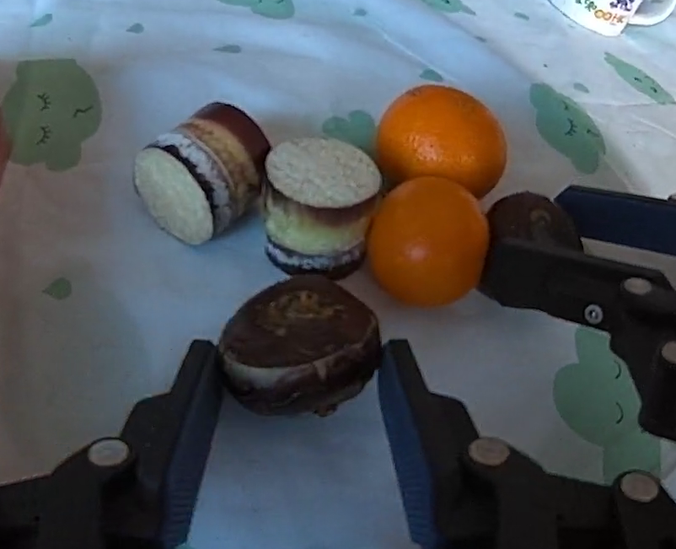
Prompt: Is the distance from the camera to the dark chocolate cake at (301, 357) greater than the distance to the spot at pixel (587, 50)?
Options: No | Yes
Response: No

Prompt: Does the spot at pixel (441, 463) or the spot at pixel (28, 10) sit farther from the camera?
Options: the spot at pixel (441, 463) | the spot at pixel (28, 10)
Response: the spot at pixel (28, 10)

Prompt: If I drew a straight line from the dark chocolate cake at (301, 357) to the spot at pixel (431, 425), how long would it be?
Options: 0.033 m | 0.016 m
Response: 0.033 m

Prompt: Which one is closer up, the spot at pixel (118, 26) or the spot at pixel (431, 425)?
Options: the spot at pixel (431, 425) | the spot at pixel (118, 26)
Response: the spot at pixel (431, 425)

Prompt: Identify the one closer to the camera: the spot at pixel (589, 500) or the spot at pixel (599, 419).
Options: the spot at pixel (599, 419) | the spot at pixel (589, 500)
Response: the spot at pixel (589, 500)

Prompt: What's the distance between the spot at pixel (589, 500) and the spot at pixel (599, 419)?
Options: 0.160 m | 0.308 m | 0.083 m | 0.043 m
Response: 0.083 m

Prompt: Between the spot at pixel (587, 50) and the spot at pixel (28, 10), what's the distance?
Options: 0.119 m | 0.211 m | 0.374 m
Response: 0.374 m

